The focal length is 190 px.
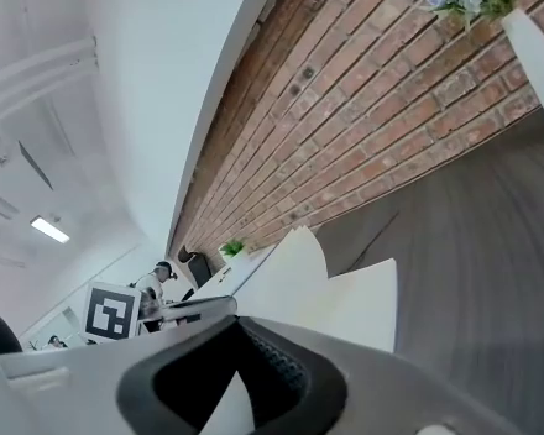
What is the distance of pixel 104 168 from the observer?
2197mm

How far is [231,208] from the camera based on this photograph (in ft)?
3.78

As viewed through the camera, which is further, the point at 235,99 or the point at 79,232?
the point at 79,232

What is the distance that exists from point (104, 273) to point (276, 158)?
4577mm

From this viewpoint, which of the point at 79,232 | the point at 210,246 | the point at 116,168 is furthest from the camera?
the point at 79,232

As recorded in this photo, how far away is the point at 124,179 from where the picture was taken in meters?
2.10

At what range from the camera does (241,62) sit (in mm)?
581

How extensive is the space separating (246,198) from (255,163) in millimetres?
235

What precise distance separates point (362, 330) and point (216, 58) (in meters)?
0.77

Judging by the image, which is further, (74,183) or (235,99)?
(74,183)

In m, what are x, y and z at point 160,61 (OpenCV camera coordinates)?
(-0.453, -0.701, 0.596)

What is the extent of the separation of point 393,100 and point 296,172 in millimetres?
414

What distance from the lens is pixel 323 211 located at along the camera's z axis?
0.76 metres

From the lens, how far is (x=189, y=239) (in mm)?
2035

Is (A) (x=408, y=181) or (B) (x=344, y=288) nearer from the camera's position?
(B) (x=344, y=288)

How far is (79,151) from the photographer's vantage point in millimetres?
1602

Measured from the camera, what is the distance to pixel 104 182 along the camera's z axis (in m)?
2.42

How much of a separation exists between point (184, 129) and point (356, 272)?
87.1cm

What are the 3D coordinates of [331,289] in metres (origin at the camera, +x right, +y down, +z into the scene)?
(0.126, 0.145, 0.367)

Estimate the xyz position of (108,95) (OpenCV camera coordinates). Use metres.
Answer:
(-1.330, -1.084, 1.071)

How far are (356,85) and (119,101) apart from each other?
1.56m

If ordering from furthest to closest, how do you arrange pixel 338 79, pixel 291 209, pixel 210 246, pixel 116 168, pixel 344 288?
pixel 116 168
pixel 210 246
pixel 291 209
pixel 338 79
pixel 344 288

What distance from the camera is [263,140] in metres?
0.74
